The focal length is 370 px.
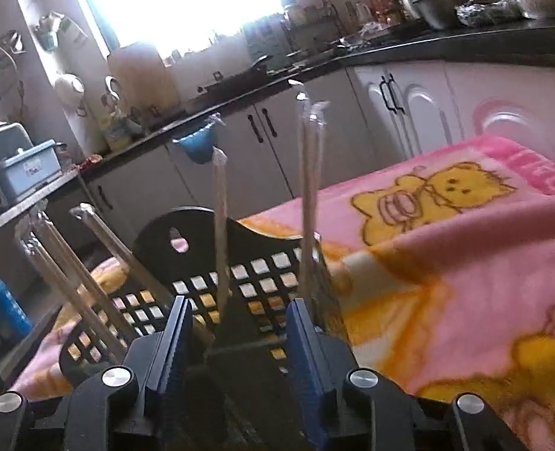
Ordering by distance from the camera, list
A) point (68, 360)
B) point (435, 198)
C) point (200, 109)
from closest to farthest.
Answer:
point (68, 360) < point (435, 198) < point (200, 109)

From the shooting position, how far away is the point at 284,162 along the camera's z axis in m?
1.52

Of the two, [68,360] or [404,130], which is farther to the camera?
[404,130]

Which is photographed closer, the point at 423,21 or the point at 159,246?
the point at 159,246

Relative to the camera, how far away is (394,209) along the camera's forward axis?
458 mm

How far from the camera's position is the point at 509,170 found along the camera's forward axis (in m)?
0.42

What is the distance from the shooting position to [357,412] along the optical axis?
0.238ft

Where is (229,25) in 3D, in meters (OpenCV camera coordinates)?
(-0.247, -1.130, 1.832)

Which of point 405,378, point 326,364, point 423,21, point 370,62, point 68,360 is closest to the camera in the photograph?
point 326,364

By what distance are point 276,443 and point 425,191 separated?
0.38 meters

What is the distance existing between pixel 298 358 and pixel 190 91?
2050 millimetres

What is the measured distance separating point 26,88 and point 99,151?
1.906 feet

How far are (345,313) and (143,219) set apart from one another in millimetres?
1439

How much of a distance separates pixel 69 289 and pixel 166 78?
6.263ft

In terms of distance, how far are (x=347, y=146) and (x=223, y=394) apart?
1.42 m

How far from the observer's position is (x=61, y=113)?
161.3 cm

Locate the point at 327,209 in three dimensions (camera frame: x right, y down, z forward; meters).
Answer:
(0.074, -0.023, 0.540)

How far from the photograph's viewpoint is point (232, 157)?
1.50m

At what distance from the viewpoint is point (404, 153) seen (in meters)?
1.18

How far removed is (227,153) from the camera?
149.7 centimetres

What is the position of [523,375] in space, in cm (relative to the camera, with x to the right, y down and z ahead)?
(16.3, 9.7, 18.2)

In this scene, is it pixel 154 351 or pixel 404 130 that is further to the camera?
pixel 404 130

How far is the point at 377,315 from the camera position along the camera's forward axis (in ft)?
0.99
